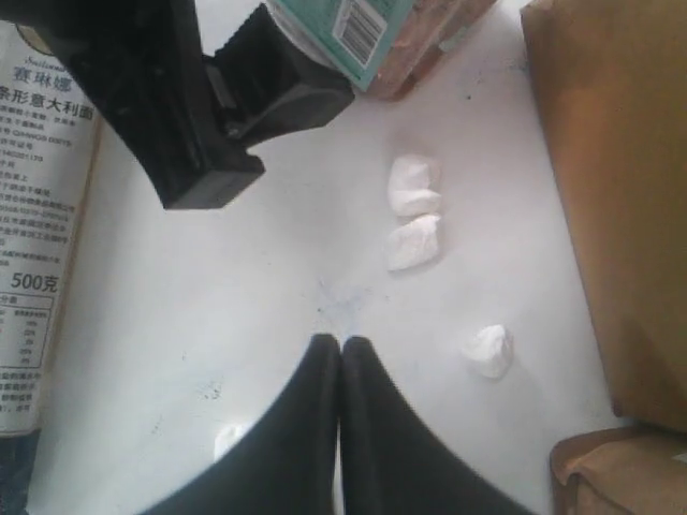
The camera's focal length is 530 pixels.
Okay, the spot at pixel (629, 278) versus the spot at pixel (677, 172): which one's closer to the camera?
The spot at pixel (677, 172)

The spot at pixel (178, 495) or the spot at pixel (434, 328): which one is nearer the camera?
The spot at pixel (178, 495)

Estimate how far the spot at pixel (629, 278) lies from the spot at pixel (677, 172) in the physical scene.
5.3 centimeters

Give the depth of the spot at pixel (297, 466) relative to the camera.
6.9 centimeters

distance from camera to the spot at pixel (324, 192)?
24.0 centimeters

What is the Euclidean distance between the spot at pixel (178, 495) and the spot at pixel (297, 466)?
1.5 centimeters

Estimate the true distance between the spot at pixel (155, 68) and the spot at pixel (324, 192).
12.9 centimeters

